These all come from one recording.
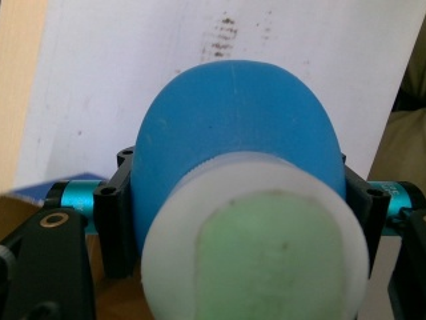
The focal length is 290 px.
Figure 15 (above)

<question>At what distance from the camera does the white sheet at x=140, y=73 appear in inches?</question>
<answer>About 16 in.</answer>
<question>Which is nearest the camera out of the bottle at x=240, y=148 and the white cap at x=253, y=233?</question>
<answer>the white cap</answer>
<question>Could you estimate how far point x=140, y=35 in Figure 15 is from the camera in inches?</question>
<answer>I'd estimate 16 in.</answer>
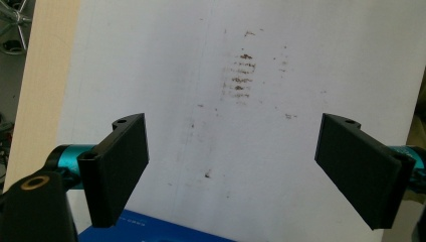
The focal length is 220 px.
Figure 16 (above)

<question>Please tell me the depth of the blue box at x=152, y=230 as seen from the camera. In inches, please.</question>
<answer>It's about 12 in away.</answer>
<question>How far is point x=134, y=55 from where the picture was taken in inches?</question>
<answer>Somewhere near 13 in.</answer>
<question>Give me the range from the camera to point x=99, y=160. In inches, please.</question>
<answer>Maybe 3 in.</answer>
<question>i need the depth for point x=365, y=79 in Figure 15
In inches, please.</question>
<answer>15 in from the camera.</answer>
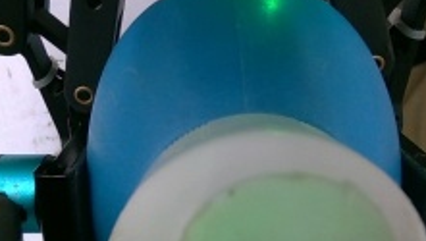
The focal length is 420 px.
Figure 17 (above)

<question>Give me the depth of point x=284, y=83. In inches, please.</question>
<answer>Estimated at 3 in.</answer>
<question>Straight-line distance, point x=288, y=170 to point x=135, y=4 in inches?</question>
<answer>Straight line: 11 in.</answer>
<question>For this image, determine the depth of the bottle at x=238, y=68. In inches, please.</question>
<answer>It's 3 in away.</answer>
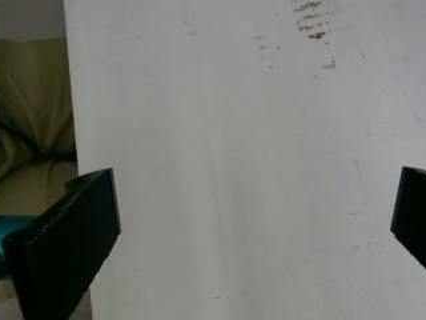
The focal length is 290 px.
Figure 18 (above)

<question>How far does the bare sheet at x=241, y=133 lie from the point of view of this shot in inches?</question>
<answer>It's roughly 10 in from the lens.</answer>
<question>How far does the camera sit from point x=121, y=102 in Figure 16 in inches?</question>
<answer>Somewhere near 13 in.</answer>
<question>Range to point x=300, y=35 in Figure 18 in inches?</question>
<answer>The depth is 11 in.</answer>
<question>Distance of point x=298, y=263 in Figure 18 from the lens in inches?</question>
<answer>9 in, roughly.</answer>
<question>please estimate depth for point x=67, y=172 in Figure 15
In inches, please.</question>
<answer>Point x=67, y=172 in Figure 15 sits about 17 in away.</answer>
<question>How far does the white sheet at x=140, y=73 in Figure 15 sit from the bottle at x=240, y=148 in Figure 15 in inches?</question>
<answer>Around 14 in.</answer>
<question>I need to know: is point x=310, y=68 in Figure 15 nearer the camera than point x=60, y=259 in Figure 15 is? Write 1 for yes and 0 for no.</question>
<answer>0</answer>
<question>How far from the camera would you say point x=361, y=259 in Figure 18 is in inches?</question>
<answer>Depth: 9 in.</answer>
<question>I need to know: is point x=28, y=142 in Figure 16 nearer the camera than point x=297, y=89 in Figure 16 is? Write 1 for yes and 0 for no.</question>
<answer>0</answer>
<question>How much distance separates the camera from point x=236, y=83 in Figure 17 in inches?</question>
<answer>It's about 3 in away.</answer>
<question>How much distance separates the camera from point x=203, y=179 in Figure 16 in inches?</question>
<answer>13 in.</answer>
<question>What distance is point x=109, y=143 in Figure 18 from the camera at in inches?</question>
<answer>10 in, roughly.</answer>
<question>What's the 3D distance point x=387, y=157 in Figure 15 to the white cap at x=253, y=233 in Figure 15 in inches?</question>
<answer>That's roughly 21 in.</answer>
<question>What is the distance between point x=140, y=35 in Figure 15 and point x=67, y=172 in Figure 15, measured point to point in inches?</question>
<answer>About 9 in, straight-line.</answer>
